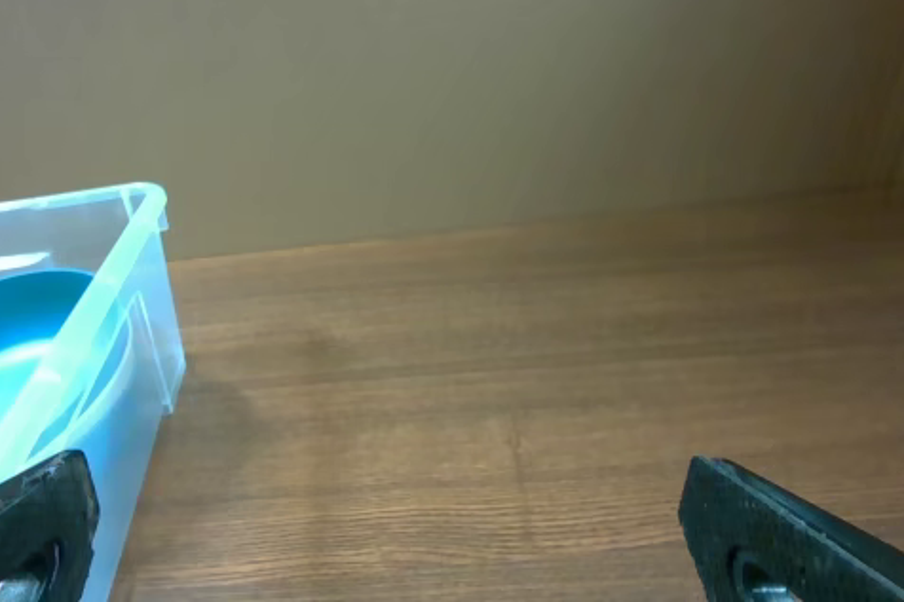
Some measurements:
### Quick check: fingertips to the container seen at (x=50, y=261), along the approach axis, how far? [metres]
~0.321 metres

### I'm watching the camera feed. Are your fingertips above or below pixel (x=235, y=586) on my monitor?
above

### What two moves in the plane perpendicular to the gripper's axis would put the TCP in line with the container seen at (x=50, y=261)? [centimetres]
left by 25.4 centimetres, then down by 11.1 centimetres

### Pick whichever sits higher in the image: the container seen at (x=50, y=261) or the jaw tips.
the container seen at (x=50, y=261)

